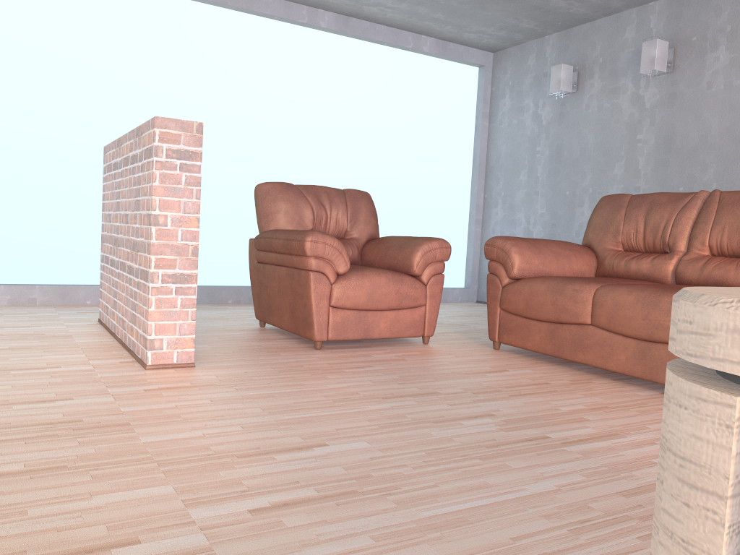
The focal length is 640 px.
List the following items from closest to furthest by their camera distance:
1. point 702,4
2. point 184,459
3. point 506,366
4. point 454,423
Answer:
point 184,459 → point 454,423 → point 506,366 → point 702,4

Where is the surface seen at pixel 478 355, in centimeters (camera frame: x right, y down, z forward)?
(59, 42, 349)

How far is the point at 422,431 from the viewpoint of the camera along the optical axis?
80.9 inches

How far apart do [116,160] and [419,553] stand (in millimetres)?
2864

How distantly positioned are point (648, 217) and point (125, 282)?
9.35 ft

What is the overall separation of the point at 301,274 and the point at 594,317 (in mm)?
1476

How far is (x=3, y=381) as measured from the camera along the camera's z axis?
7.80 ft

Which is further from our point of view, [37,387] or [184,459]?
[37,387]

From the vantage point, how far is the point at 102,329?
3.62 m

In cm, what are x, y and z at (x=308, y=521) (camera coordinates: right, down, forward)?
(-13, 52, 137)

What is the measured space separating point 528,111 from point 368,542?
5233 mm

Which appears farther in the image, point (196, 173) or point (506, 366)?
point (506, 366)

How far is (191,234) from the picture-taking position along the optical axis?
9.02 ft

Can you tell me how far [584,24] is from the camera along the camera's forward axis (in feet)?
17.5

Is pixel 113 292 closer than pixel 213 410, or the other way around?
pixel 213 410

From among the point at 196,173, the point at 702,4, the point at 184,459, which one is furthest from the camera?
the point at 702,4

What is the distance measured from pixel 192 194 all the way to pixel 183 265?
308mm

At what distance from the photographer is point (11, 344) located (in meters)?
3.07

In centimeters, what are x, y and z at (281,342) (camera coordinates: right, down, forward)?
(-49, 36, 352)

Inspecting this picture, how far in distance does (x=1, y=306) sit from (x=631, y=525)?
4.24 meters

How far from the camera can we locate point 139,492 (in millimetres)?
1473

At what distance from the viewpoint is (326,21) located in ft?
17.7

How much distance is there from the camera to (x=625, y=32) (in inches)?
197
